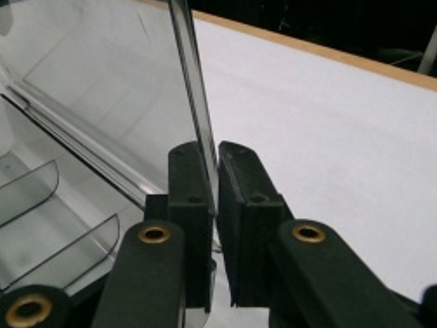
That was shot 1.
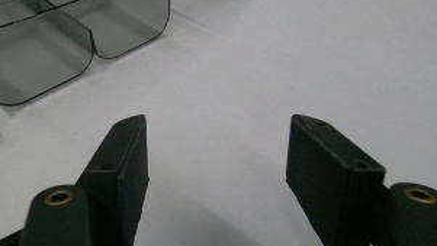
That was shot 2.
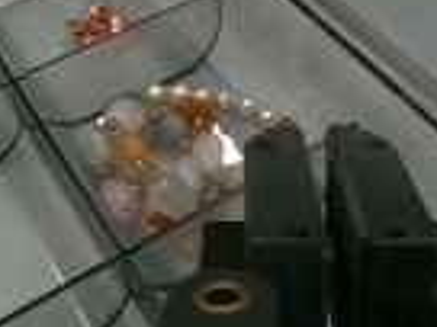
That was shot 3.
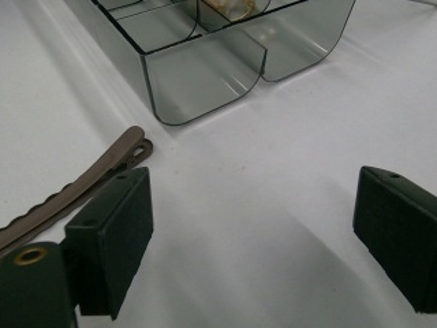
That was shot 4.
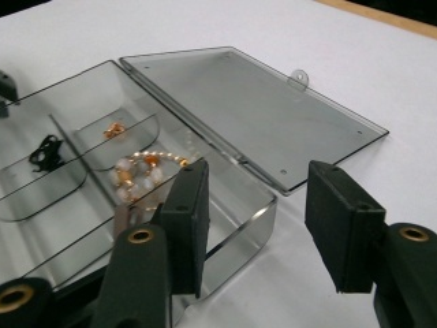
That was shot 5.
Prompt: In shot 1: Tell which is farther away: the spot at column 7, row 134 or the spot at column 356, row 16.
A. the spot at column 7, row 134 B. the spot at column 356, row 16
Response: B.

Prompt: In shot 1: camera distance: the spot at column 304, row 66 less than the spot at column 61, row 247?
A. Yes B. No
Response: B.

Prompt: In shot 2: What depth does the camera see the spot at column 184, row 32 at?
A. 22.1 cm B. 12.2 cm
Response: A.

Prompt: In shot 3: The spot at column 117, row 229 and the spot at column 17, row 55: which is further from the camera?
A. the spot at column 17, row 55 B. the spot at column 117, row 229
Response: A.

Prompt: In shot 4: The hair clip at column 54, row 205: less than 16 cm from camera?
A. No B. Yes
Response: B.

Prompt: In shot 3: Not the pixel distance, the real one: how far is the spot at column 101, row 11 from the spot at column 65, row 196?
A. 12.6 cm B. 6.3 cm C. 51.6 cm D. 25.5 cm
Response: B.

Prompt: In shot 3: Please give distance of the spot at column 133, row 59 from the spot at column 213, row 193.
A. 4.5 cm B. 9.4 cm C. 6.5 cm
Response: A.

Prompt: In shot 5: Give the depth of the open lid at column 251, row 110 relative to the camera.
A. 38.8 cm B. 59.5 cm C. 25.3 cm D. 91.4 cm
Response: C.

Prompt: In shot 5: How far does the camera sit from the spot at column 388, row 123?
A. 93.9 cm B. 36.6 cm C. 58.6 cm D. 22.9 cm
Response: D.

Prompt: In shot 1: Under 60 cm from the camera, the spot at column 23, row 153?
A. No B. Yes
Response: B.

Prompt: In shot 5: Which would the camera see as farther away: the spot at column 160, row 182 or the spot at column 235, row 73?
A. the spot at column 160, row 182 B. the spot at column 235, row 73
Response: B.

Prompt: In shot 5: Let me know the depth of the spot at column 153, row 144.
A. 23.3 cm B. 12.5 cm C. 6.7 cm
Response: A.

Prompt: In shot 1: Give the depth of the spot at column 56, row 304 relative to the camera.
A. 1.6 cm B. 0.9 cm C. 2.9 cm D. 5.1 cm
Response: D.

